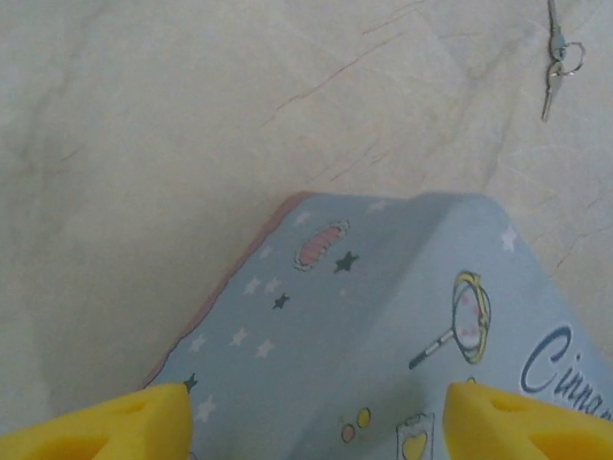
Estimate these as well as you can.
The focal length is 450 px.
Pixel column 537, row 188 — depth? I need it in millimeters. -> Around 233 mm.
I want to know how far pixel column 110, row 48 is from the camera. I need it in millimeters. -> Around 125 mm.
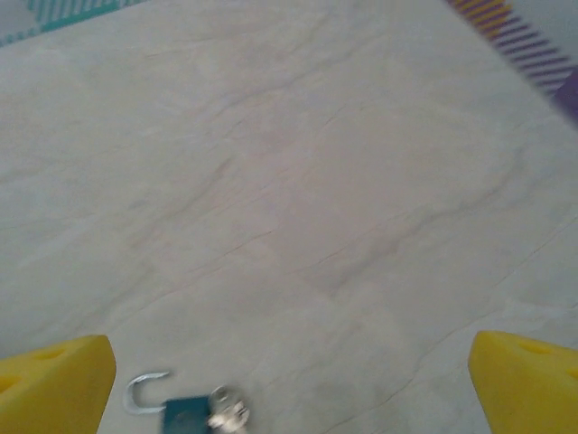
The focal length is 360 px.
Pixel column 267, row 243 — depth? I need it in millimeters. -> Around 233 mm.
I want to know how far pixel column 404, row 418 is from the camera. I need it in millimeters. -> Around 180 mm.
